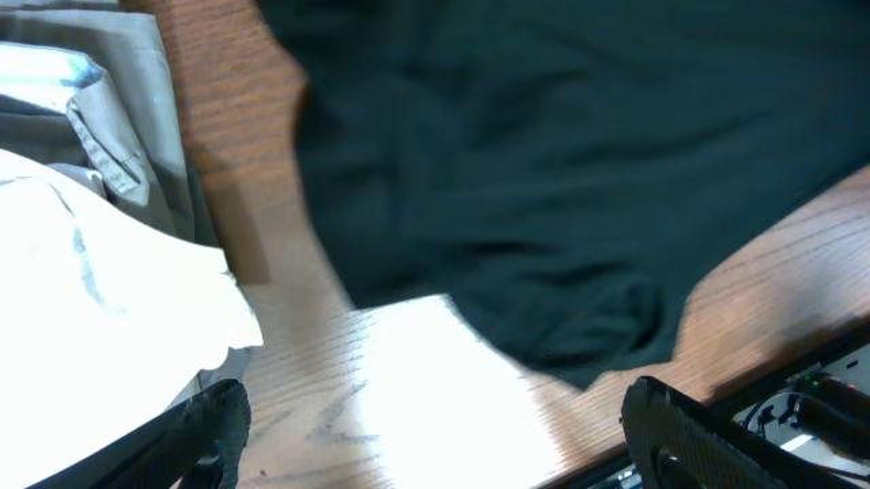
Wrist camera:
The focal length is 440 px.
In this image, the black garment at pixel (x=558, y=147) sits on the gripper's right.
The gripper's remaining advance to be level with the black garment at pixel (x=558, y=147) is 29.7 cm.
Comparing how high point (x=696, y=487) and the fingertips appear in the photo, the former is lower.
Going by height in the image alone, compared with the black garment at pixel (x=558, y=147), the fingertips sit lower.
